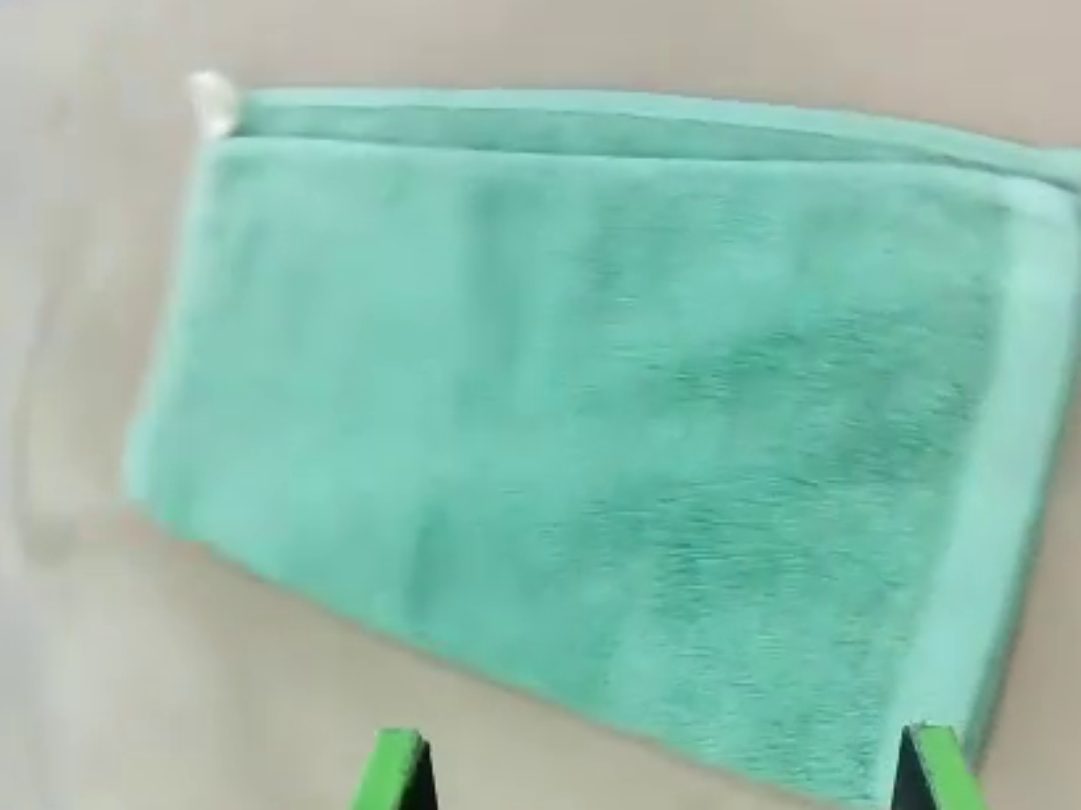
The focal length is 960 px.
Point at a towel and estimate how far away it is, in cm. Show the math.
Pixel: (628, 407)
Edges: (533, 687), (678, 98)
Size in the image = sqrt((678 - 533)**2 + (687 - 98)**2) = 607 px
True size ~ 18.6 cm
Depth = focal length * true size / size in the image = 960 * 18.6 / 607 = 29.4 cm
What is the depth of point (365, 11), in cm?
31.7
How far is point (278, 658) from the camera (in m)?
0.362
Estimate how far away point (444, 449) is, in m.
0.310
